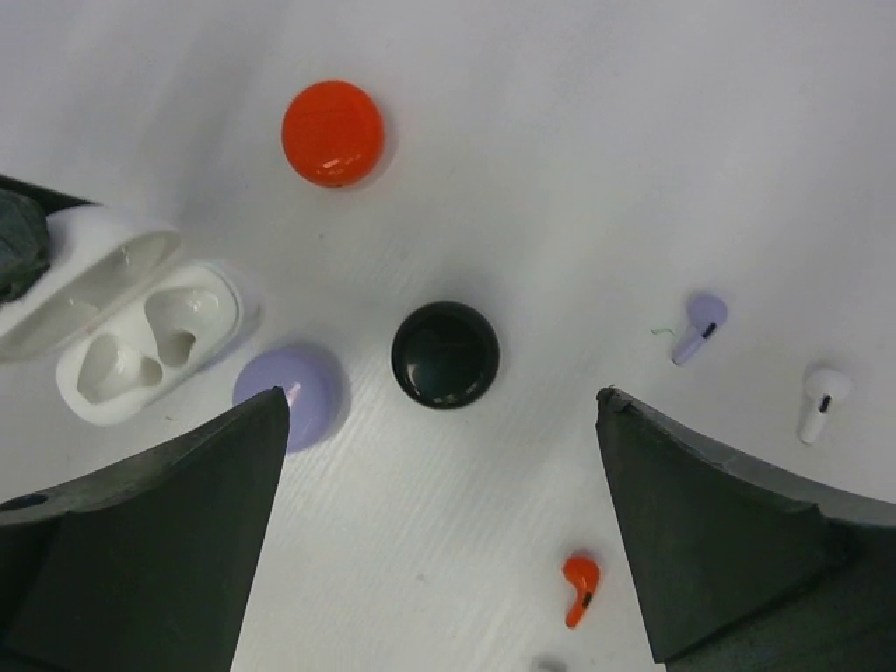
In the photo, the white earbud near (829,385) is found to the right of the gripper.
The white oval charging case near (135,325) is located 0.076 m from the end effector's fingertips.
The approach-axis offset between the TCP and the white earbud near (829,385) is 0.048 m.
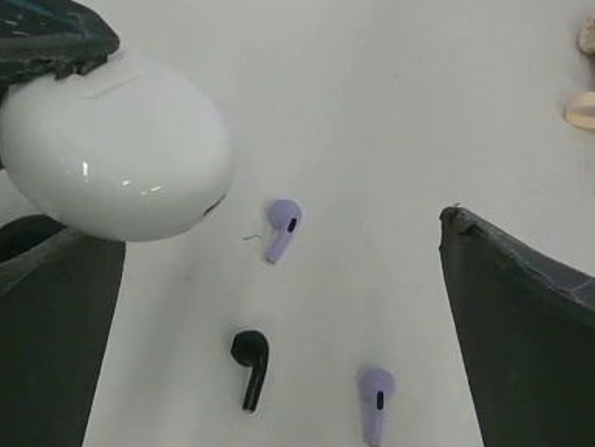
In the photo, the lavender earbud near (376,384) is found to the right of the gripper.
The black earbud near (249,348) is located 0.128 m from the end effector's fingertips.
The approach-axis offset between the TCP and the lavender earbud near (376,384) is 0.008 m.
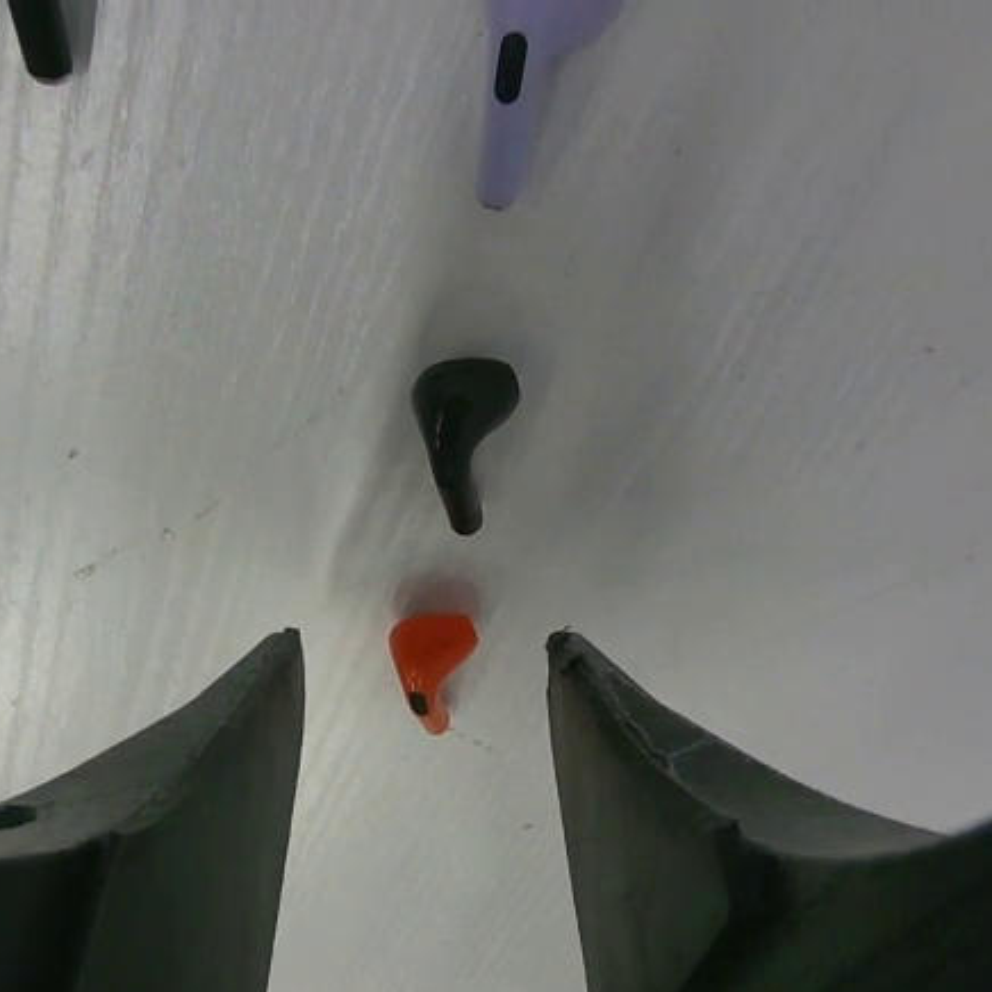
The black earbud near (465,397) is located 0.043 m from the end effector's fingertips.
